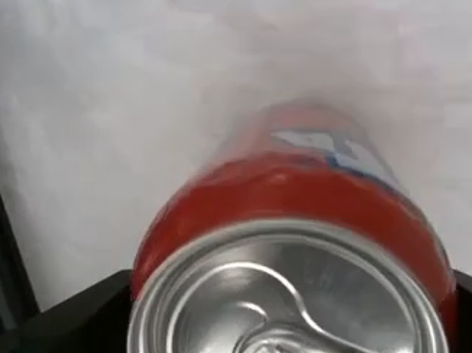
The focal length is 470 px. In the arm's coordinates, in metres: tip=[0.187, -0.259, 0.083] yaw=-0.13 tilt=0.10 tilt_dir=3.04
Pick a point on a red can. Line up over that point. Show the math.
Red can: pixel (290, 320)
Spot straight below the gripper: (283, 288)
Gap right in the picture ≈ 0.000 m
Gap up in the picture ≈ 0.012 m (measured parallel to the ground, though from here the point appears below the landing spot)
Picture right, in the arm's axes = (cos(yaw), sin(yaw)) = (cos(-0.13), sin(-0.13)) = (0.992, -0.130)
Picture up, in the arm's axes = (-sin(yaw), cos(yaw)) = (0.130, 0.992)
Move = gap right · picture right + gap up · picture up = 0.000 · (0.992, -0.130) + 0.012 · (0.130, 0.992) = (0.002, 0.012) m
Goal = tip + move = (0.187, -0.259) + (0.002, 0.012) = (0.189, -0.247) m
Length of the move = √(0.002² + 0.012²) = 0.012 m
Lined up before moving (within 0.02 m)? 0.012 < 0.02, so yes
